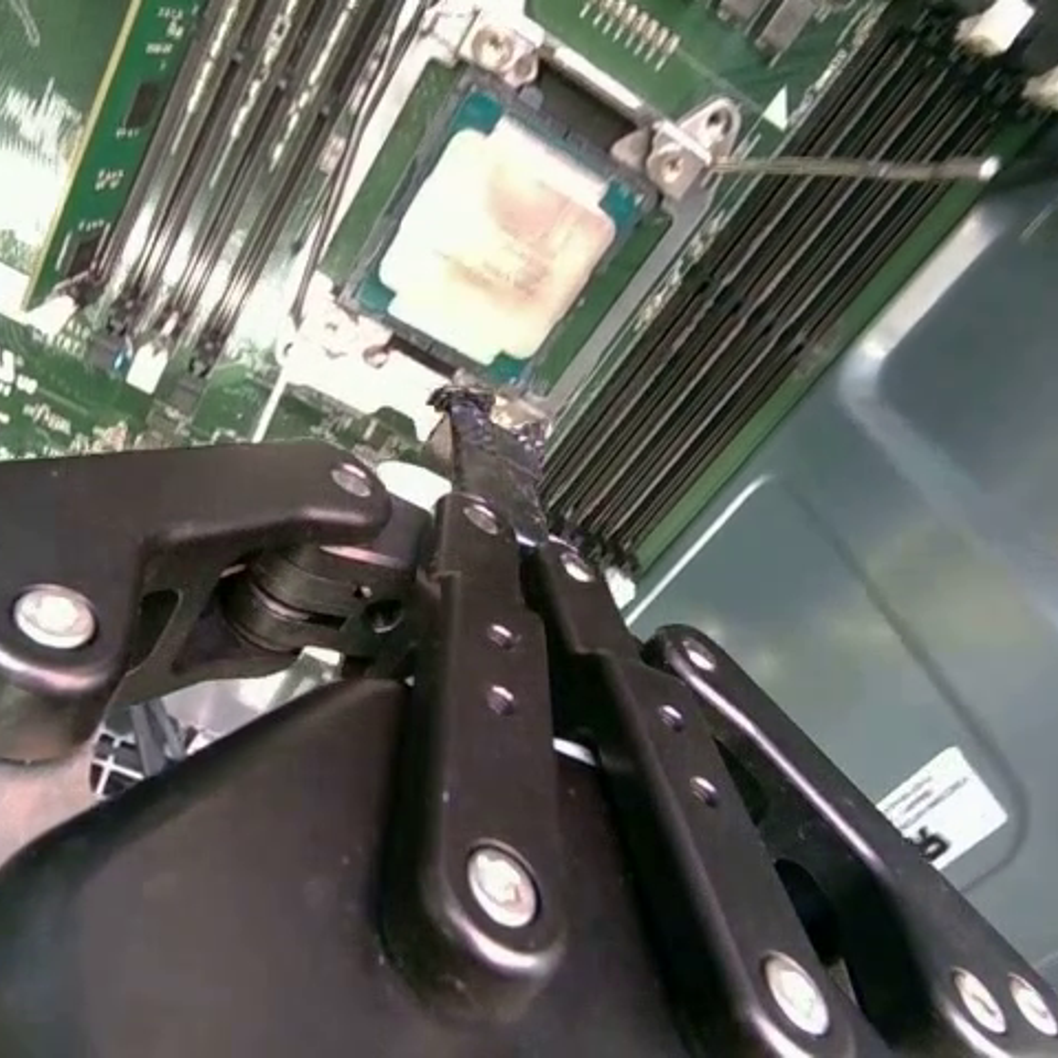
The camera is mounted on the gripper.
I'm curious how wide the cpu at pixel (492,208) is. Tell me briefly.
The cpu at pixel (492,208) has a width of 0.047m.

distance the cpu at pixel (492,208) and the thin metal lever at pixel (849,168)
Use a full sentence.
Between the cpu at pixel (492,208) and the thin metal lever at pixel (849,168), the distance is 0.071m.

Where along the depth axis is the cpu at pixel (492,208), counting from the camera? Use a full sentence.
Along the camera's viewing axis, the cpu at pixel (492,208) is 0.192m out.

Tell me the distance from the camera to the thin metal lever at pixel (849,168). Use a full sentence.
Judging by eye, the thin metal lever at pixel (849,168) is 0.150m from the camera.

